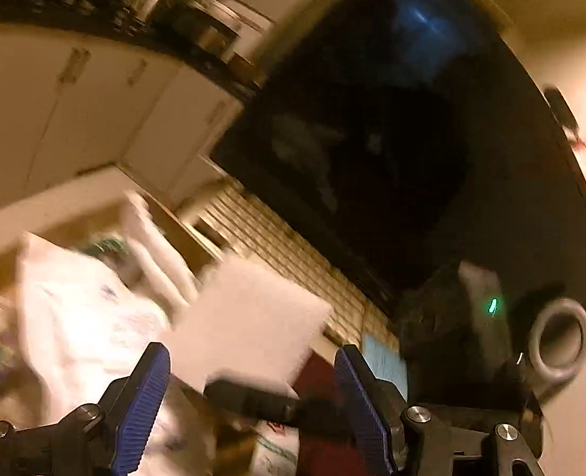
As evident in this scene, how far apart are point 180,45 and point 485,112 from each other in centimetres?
150.7

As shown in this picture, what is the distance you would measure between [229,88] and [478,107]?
1402 mm

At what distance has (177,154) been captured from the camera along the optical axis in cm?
165.9

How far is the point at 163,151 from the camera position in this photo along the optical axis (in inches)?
65.13

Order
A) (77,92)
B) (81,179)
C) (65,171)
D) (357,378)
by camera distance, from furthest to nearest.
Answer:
(81,179) > (65,171) > (77,92) > (357,378)

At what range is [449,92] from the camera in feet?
1.31

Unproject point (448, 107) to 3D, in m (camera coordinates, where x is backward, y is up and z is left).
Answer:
(-0.407, 0.192, -0.229)

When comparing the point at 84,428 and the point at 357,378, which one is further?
the point at 357,378

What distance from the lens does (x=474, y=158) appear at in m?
0.43

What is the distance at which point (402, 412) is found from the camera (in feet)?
0.24

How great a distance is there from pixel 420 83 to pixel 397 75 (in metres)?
0.04

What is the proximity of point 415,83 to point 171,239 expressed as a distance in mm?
379

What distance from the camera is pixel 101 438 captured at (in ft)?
0.19

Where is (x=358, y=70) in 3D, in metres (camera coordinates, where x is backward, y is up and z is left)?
(-0.400, 0.230, -0.095)

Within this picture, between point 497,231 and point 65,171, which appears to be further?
point 65,171

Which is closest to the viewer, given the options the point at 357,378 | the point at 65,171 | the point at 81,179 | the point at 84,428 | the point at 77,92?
the point at 84,428

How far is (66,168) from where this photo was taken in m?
1.19

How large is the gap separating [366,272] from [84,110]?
3.993ft

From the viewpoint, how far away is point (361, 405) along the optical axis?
0.272ft

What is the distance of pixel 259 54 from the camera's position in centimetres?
196.7

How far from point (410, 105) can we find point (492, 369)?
0.39 m

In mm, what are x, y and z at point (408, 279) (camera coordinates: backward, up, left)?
(-519, -66, -194)

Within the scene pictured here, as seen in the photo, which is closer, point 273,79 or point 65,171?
point 273,79
